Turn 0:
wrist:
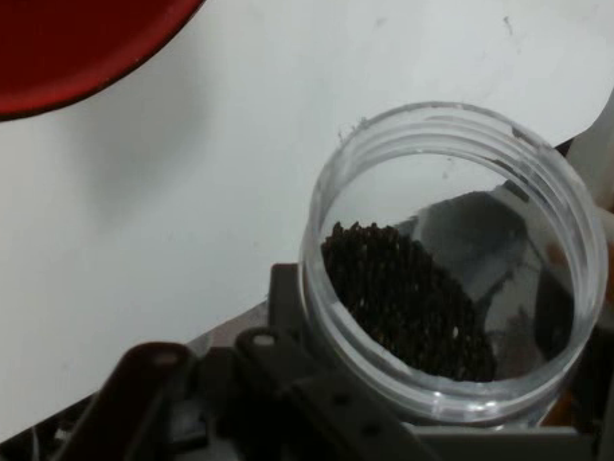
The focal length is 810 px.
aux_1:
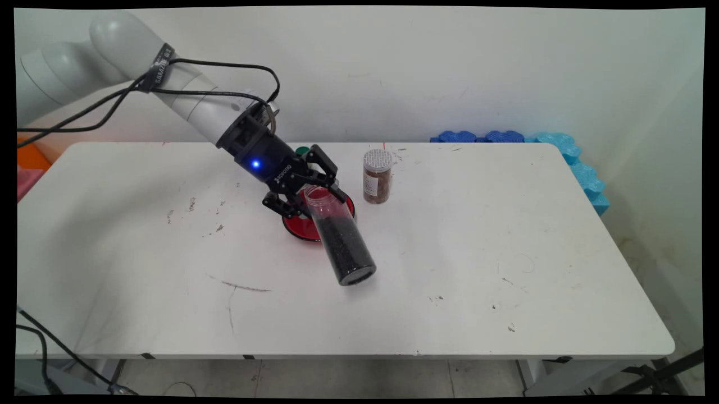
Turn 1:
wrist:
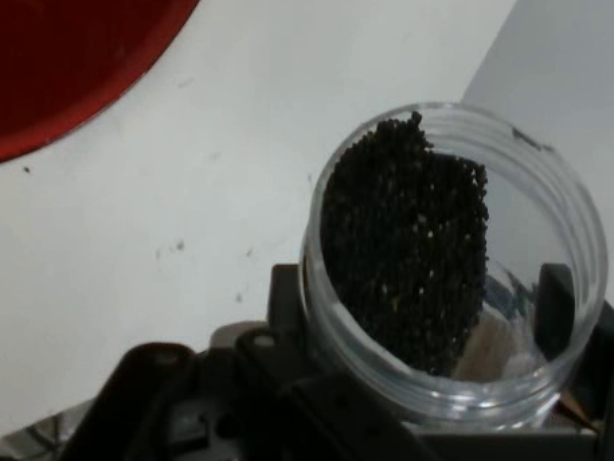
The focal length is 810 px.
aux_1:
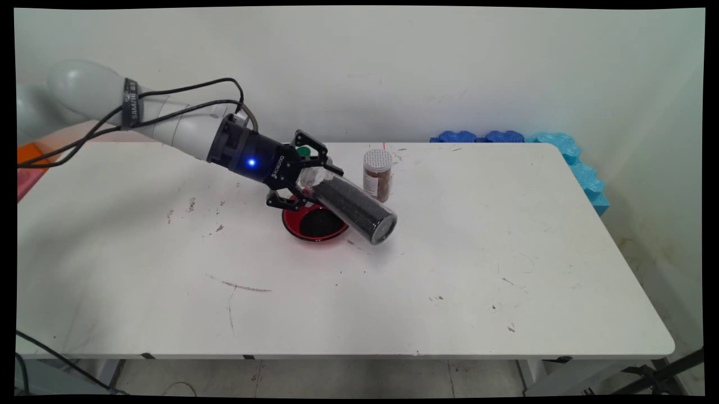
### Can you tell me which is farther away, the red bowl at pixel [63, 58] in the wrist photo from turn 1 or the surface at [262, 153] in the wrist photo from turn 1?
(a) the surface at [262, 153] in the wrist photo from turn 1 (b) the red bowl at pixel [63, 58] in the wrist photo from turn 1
(a)

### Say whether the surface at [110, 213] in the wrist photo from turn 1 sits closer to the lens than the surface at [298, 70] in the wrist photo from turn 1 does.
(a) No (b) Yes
(b)

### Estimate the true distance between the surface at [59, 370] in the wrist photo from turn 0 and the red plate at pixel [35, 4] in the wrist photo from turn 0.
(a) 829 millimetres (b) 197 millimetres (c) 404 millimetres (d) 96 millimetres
(b)

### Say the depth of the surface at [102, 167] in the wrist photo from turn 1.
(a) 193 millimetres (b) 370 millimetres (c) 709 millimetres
(b)

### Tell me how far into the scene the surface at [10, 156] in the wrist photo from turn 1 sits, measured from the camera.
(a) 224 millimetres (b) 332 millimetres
(a)

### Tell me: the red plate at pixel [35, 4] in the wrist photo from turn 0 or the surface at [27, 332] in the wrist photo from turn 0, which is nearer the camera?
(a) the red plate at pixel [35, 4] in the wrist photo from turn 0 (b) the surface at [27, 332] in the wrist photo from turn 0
(a)

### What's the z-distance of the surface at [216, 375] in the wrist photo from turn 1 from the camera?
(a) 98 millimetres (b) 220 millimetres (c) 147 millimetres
(c)

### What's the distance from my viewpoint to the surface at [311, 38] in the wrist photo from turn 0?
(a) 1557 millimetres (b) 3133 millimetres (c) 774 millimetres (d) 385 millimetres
(d)

